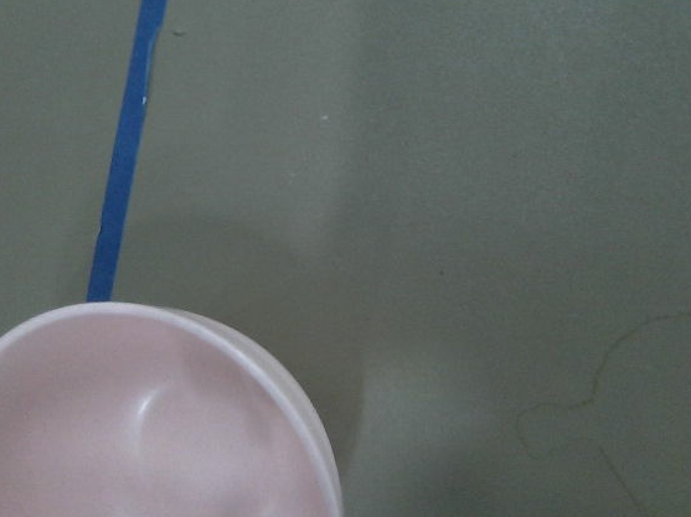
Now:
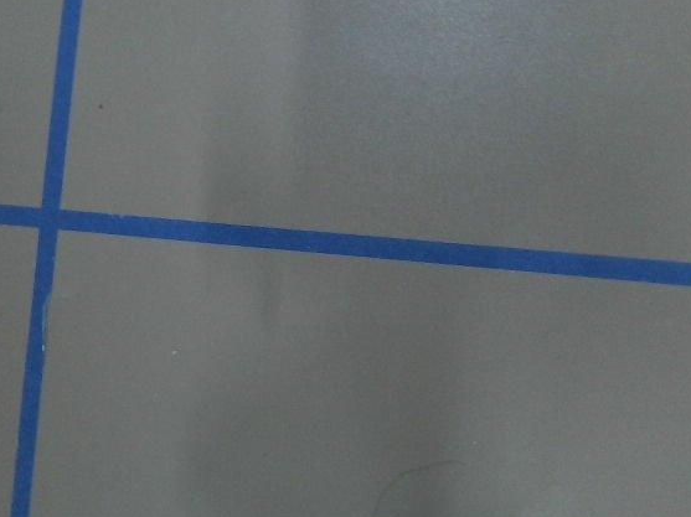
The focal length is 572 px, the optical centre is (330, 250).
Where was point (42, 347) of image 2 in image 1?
[143, 101]
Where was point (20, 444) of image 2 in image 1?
[102, 230]
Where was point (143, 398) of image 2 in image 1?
[272, 179]
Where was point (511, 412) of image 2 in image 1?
out of view
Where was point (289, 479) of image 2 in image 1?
[470, 309]
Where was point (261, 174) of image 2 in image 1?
out of view
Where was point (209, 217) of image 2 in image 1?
out of view
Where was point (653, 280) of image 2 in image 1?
out of view
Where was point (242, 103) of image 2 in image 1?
out of view
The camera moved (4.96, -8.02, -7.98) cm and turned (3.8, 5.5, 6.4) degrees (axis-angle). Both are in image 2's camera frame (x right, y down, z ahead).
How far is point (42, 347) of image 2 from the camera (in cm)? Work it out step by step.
In image 1: (143, 101)
Lens distortion: small
With the camera's turn undone = (143, 101) rotated by (-3.8, -5.5, -6.4) degrees = (69, 161)
Parallax in y = 161 - 347 = -186 px
Pixels from centre = 161 - 250 = -89 px
Depth = (focal length * move down - pixels from centre * move ahead) / parallax = (572 * (-8.02) - (-89) * (-7.98)) / (-186) = (-4587.44 - 710.22) / (-186) = -5297.66 / (-186) = 28.5 cm
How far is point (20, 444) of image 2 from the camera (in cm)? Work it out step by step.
In image 1: (102, 230)
Lens distortion: small
With the camera's turn undone = (102, 230) rotated by (-3.8, -5.5, -6.4) degrees = (37, 298)
Parallax in y = 298 - 444 = -146 px
Pixels from centre = 298 - 250 = 48 px
Depth = (focal length * move down - pixels from centre * move ahead) / parallax = (572 * (-8.02) - 48 * (-7.98)) / (-146) = (-4587.44 - (-383.04)) / (-146) = -4204.4 / (-146) = 28.8 cm
